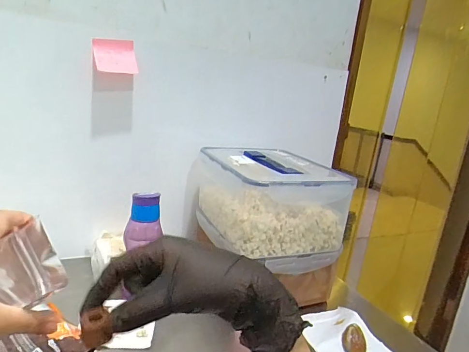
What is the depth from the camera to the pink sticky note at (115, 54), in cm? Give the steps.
Edges: (93, 56), (135, 56)
Physical span across the line of sight ≈ 8.0 cm
Span in pixels = 135 - 93 = 42 px
Focal length ≈ 350 px
Distance from the camera = focal length * physical span / span in pixels = 350 * 8.0 / 42 = 66.7 cm
